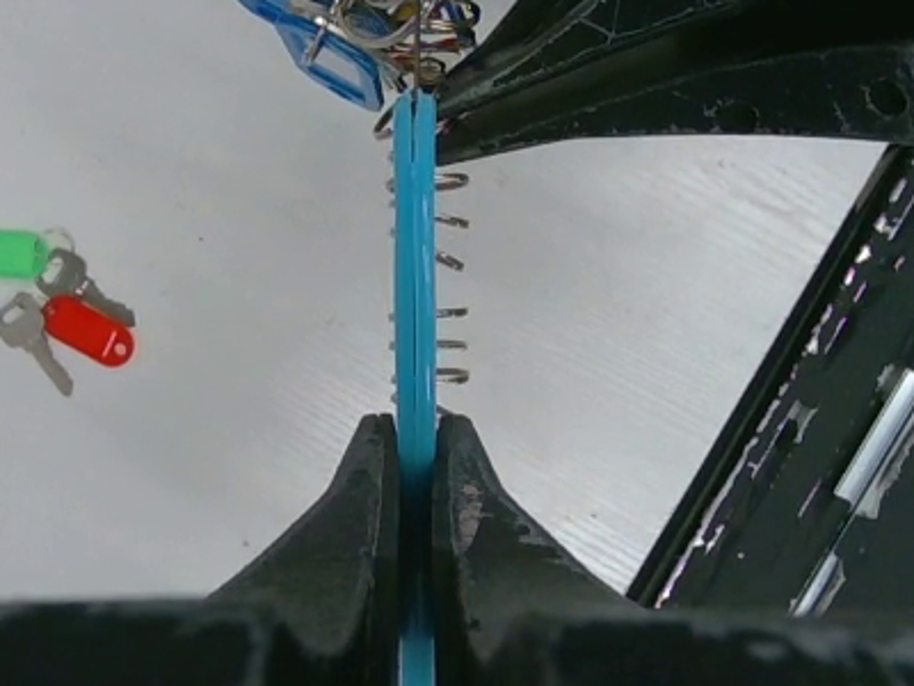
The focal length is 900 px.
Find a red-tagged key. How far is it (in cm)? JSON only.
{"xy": [69, 321], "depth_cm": 42.8}
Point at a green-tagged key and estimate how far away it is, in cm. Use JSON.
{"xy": [3, 252], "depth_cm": 42.5}
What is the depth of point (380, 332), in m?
0.431
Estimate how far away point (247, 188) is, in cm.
42.7
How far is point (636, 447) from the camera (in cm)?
43.4
